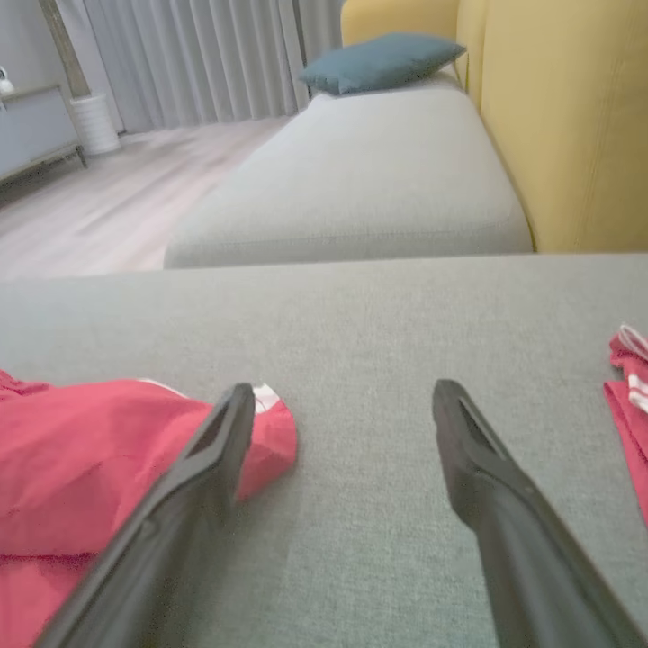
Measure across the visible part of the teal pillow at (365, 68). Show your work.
Physical size ≈ 52.1 cm
Edge pixels: (309, 86), (452, 41)
Apparent size = sqrt((452 - 309)^2 + (86 - 41)^2) = 150 px
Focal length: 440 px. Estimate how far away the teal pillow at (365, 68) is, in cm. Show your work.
Distance from the camera = focal length * physical size / apparent size = 440 * 52.1 / 150 = 152.8 cm
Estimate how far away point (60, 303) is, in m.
0.46
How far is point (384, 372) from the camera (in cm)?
29.3
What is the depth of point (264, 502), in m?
0.23
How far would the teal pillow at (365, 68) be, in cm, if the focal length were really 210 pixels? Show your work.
Distance from the camera = focal length * physical size / apparent size = 210 * 52.1 / 150 = 72.9 cm
